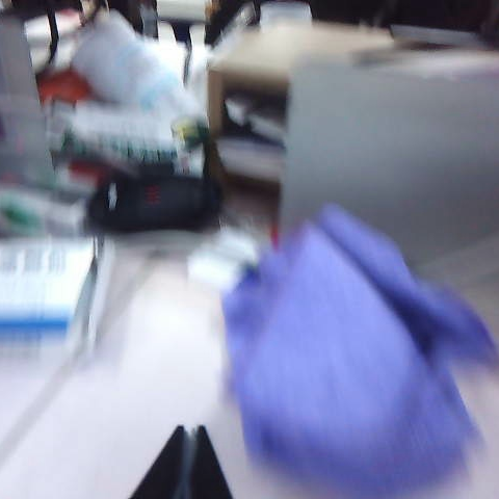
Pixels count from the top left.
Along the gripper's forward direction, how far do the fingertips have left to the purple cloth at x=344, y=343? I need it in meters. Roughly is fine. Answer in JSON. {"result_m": 0.12}
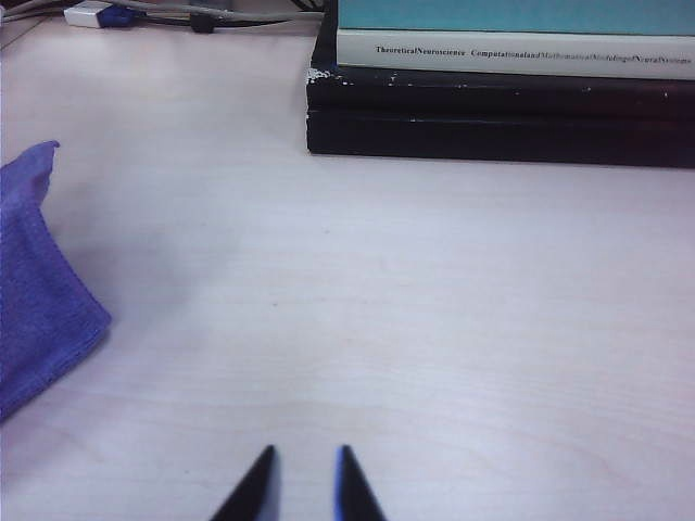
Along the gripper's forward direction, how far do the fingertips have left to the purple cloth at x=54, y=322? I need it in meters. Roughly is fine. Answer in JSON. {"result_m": 0.10}
